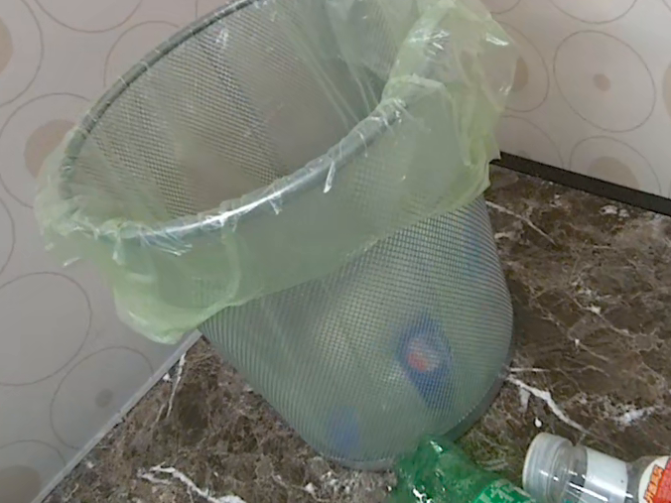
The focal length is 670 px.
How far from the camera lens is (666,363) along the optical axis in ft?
1.599

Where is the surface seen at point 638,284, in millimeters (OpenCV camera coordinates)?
(258, 25, 540)

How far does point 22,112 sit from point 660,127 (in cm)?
57.0

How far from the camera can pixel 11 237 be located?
2.129 ft

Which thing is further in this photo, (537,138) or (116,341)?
(116,341)

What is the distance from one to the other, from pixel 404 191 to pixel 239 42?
0.818ft

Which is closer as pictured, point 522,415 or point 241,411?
point 522,415

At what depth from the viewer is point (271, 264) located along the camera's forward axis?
353 millimetres

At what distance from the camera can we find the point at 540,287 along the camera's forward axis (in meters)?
0.584

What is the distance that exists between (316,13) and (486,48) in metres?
0.199

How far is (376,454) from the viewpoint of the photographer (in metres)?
0.523

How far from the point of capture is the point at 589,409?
1.617 ft

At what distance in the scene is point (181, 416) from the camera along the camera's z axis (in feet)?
2.190

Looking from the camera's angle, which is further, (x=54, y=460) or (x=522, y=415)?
(x=54, y=460)

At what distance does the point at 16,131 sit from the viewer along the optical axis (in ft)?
2.044

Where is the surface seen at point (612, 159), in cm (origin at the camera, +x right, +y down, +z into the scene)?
(28.0, -8.7, 63.2)

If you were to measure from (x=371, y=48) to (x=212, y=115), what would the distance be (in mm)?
139
